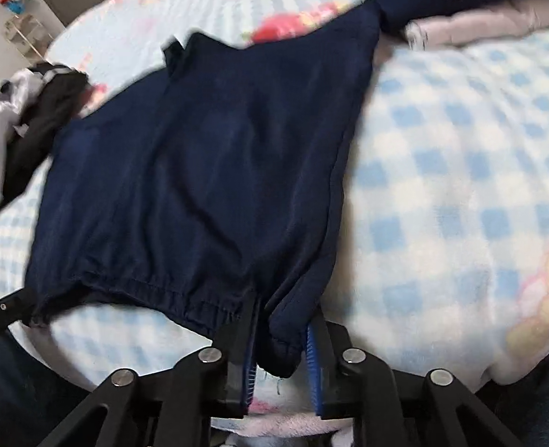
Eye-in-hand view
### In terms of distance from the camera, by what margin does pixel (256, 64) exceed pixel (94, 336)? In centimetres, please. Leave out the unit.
3

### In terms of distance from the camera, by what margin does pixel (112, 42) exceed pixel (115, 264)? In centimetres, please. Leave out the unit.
36

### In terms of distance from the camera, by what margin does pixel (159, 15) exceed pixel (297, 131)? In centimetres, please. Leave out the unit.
34

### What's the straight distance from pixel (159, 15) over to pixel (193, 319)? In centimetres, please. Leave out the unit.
67

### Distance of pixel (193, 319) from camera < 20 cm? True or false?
True

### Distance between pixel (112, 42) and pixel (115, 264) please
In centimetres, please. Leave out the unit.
67

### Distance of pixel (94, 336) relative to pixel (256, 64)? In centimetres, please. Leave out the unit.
24

